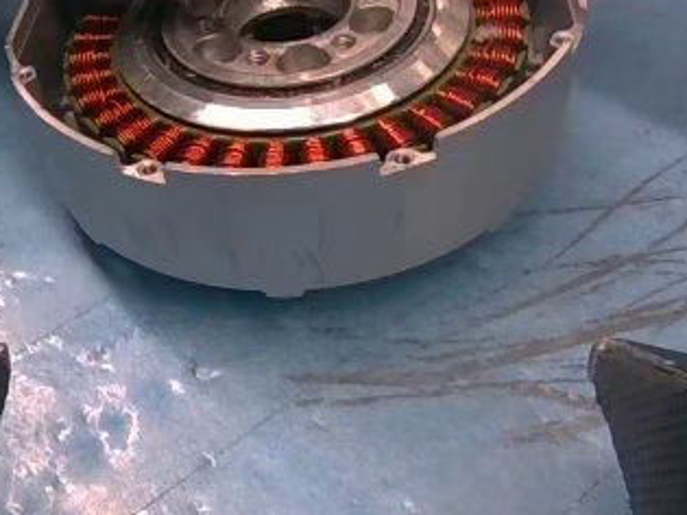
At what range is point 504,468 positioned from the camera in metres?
0.124

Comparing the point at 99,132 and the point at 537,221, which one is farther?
the point at 537,221

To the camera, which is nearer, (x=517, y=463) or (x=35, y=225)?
(x=517, y=463)

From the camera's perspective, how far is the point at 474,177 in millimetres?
125

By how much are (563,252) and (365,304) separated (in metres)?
0.034

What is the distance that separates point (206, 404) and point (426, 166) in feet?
0.159

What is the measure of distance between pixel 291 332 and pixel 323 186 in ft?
0.106

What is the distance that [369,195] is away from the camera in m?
0.118

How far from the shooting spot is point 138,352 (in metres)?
0.136

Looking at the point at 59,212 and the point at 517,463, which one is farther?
the point at 59,212

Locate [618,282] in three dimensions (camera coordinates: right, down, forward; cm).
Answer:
(4.3, 0.4, 14.5)

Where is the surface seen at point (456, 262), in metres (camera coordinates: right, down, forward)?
(0.018, 0.001, 0.148)

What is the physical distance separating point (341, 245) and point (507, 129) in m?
0.027

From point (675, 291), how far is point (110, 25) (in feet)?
0.344

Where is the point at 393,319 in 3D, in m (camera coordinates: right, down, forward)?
(0.008, 0.010, 0.141)

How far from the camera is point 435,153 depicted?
0.387ft

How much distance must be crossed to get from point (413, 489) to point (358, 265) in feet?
0.107

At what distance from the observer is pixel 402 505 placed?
121 mm

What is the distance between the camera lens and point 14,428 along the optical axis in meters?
0.127

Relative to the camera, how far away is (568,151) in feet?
0.537

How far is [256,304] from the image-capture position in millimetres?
142
